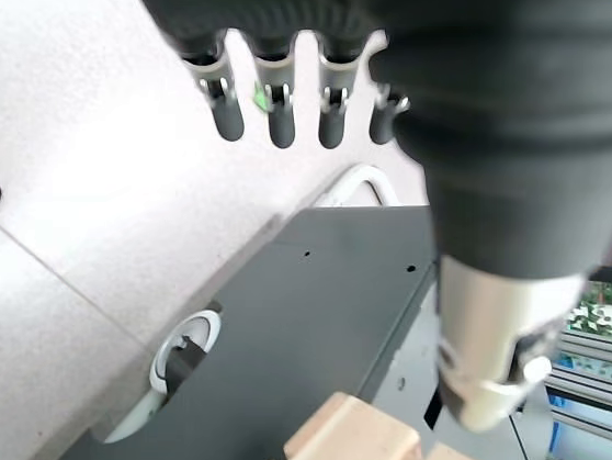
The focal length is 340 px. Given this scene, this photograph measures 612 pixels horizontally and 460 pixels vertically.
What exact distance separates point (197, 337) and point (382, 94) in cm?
50.4

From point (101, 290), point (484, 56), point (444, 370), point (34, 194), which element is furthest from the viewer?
point (101, 290)

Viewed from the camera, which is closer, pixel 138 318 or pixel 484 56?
pixel 484 56

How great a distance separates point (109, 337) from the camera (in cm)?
56.2

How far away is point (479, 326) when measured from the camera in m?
0.068

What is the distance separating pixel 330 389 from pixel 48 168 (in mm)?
515

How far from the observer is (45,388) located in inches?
19.92

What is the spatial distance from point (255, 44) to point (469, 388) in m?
0.136

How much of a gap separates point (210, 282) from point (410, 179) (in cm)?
72.9

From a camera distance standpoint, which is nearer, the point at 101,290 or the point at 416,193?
the point at 101,290

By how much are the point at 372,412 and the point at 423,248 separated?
0.324 meters

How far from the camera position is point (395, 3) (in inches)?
2.10

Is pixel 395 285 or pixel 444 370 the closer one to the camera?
pixel 444 370

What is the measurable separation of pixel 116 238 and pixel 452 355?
24.06 inches

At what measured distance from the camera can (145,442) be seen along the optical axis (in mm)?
405

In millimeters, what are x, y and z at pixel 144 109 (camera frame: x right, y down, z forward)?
(-276, -205, 621)

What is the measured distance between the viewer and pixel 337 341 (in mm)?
381

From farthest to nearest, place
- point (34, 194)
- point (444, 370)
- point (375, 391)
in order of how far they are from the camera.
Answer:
1. point (34, 194)
2. point (375, 391)
3. point (444, 370)

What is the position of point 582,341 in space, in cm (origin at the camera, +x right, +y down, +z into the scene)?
(100.8, 40.7, 116.9)

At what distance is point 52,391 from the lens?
0.510 m

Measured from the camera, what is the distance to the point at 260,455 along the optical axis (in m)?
0.316

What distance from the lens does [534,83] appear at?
44 millimetres

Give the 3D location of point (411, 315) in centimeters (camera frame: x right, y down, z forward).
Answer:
(11.4, 9.3, 35.7)
